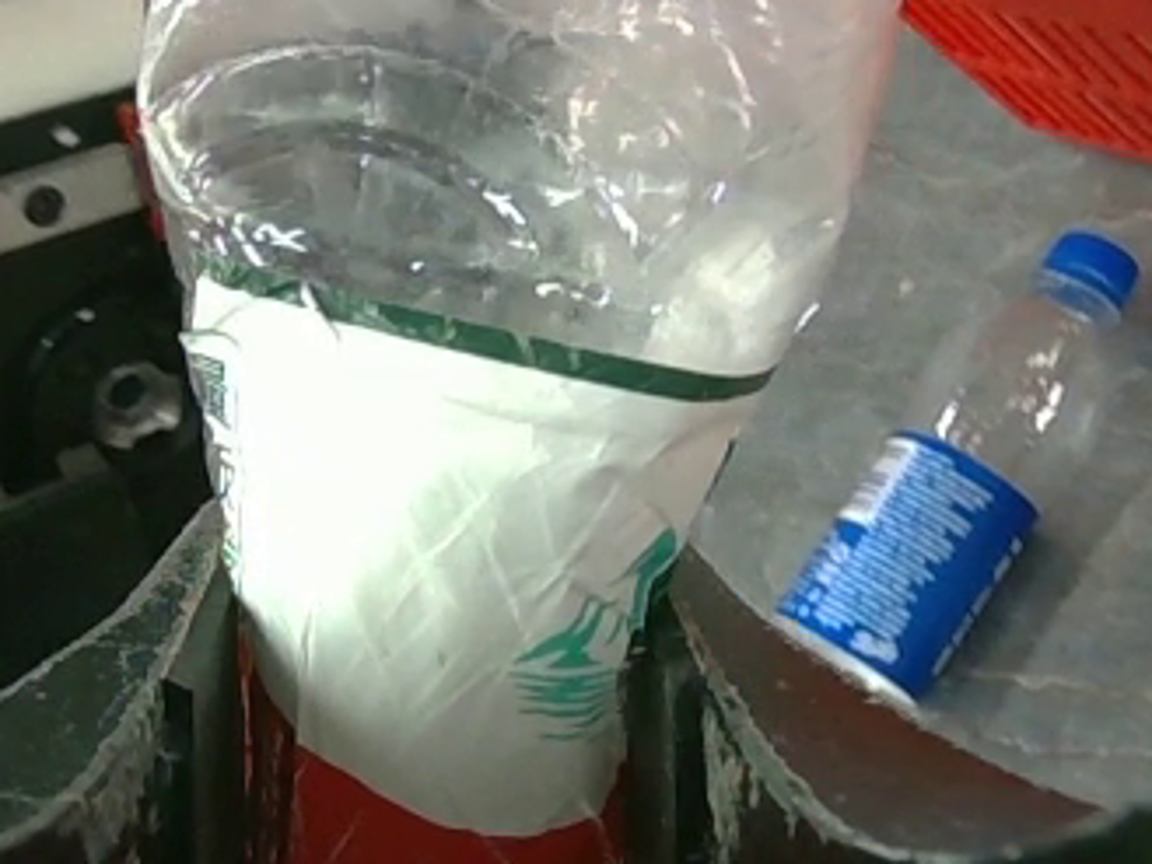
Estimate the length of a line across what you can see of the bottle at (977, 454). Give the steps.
Physical span ≈ 5.7 cm
Edge pixels: (912, 414), (1049, 499)
Span in the image = √((1049 − 912)² + (499 − 414)²) = 161 px
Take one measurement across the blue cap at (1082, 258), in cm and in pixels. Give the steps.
Physical span ≈ 3.0 cm
Edge pixels: (1053, 245), (1135, 284)
Span in the image = √((1135 − 1053)² + (284 − 245)²) = 91 px
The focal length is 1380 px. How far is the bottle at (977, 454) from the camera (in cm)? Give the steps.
Depth = focal length × physical span / span in the image = 1380 × 5.7 / 161 = 48.9 cm
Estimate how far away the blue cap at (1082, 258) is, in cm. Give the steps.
Depth = focal length × physical span / span in the image = 1380 × 3.0 / 91 = 45.5 cm
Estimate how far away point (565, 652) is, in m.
0.109
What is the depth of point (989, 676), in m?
0.458
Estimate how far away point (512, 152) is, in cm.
10.1
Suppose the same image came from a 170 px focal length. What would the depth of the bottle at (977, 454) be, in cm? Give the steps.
Depth = focal length × physical span / span in the image = 170 × 5.7 / 161 = 6.0 cm
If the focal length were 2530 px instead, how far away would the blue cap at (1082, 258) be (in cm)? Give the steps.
Depth = focal length × physical span / span in the image = 2530 × 3.0 / 91 = 83.4 cm
